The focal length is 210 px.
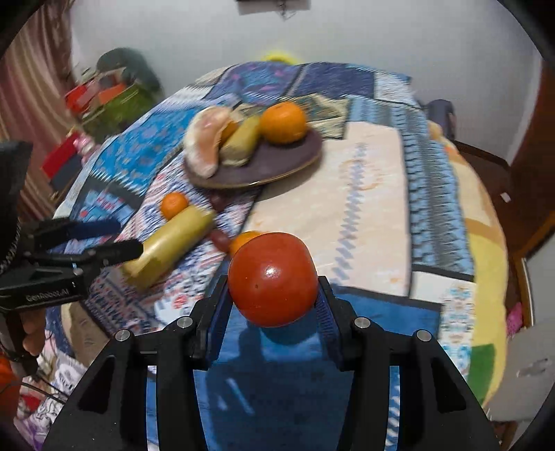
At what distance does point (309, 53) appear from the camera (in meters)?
0.95

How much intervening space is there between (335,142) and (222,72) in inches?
17.20

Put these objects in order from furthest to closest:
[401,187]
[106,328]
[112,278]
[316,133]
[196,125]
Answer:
[316,133] > [196,125] > [401,187] > [112,278] > [106,328]

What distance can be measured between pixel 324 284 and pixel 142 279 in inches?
6.38

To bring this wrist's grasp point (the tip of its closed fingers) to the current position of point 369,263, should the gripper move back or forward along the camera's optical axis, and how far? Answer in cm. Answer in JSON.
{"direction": "forward", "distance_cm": 4.8}

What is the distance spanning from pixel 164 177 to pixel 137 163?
0.09m

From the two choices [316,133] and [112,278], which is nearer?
[112,278]

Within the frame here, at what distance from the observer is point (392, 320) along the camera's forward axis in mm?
145

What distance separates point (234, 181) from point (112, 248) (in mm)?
154

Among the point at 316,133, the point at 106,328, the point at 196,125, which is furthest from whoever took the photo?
the point at 316,133

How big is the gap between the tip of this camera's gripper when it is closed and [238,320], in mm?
56

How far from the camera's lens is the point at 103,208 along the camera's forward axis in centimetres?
25.3

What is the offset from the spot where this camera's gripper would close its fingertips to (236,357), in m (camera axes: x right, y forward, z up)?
(-0.028, 0.014, -0.061)

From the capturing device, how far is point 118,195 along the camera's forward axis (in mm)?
269

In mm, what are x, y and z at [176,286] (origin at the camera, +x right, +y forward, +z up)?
(-89, 183, -53)

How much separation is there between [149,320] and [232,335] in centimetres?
8.1

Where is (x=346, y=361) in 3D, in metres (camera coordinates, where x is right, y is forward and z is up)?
(0.026, 0.061, -0.045)

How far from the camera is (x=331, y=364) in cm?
13.5

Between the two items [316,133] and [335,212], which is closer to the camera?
[335,212]

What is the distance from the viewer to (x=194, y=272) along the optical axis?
0.19 meters

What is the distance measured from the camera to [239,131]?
270 millimetres

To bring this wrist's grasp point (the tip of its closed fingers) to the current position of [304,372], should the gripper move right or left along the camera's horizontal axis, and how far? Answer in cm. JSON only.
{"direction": "right", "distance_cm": 2.3}

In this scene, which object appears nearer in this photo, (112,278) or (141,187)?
(112,278)

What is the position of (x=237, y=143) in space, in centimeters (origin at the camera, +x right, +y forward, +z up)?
(-4.2, 24.9, 10.7)

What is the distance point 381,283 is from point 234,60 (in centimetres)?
147.0

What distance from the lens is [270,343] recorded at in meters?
0.15

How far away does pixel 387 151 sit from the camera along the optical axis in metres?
0.26
